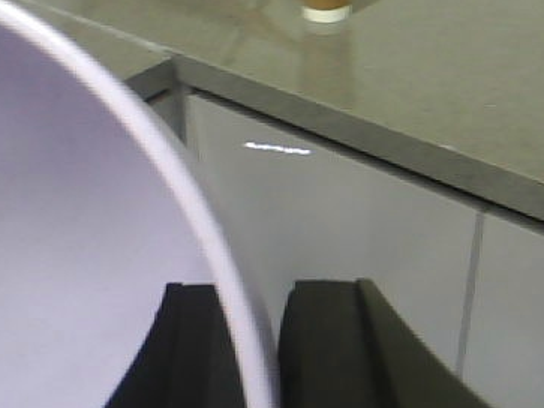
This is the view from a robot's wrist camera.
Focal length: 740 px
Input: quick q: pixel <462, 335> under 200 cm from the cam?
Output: yes
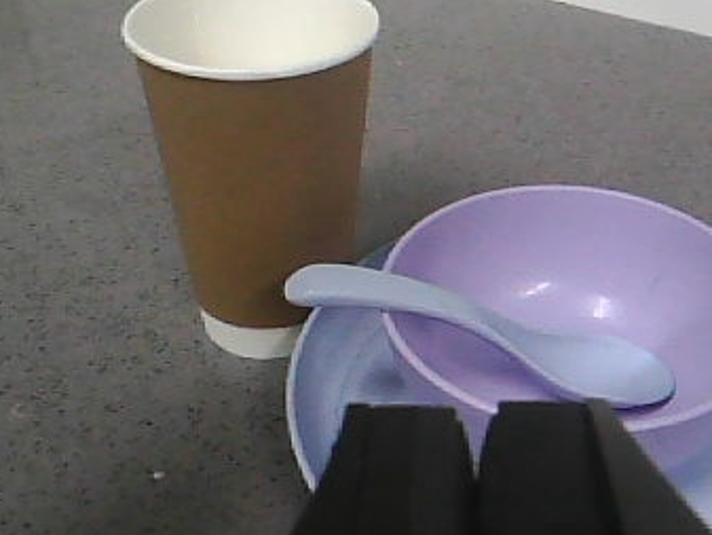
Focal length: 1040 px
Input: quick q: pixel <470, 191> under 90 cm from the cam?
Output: yes
